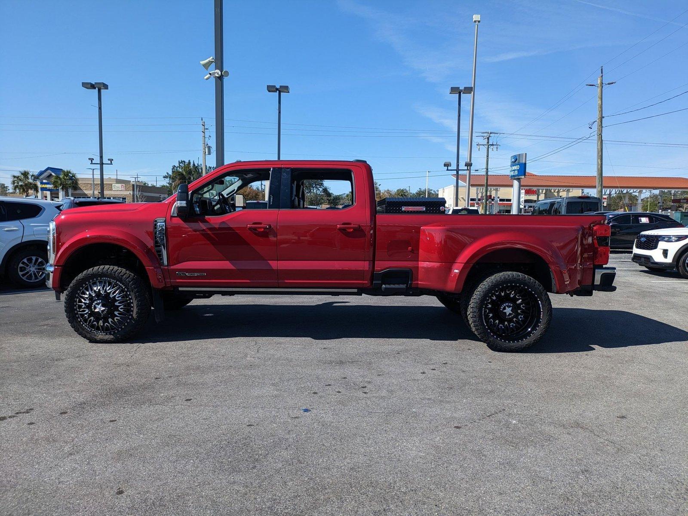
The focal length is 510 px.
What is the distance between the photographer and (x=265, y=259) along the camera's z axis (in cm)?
577

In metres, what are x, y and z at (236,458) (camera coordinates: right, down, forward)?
(-0.65, 1.22, 3.11)

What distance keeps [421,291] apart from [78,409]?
3.59 m

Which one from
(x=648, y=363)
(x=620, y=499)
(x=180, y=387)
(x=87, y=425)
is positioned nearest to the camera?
(x=620, y=499)

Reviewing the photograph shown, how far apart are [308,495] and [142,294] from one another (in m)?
3.74

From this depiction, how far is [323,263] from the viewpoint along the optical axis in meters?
5.77

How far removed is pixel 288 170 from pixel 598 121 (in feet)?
105

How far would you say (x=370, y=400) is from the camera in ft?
13.4

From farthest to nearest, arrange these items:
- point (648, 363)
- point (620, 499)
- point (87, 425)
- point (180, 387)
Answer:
point (648, 363) → point (180, 387) → point (87, 425) → point (620, 499)

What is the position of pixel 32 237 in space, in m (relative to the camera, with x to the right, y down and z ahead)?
(-5.97, -0.39, 9.78)

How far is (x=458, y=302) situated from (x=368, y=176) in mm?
2274

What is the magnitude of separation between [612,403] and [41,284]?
1030cm

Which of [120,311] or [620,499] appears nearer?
[620,499]

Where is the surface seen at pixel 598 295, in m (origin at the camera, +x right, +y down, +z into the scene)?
(4.69, 0.69, 9.41)

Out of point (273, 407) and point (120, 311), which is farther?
point (120, 311)

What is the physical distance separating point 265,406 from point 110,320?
2.73 metres

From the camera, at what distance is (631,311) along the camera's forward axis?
802 cm

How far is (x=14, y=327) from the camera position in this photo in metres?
6.50

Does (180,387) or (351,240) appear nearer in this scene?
(180,387)

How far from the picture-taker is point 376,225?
570 cm

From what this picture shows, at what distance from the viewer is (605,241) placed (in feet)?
18.6

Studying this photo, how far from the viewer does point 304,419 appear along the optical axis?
3697mm

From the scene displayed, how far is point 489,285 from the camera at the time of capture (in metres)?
5.52
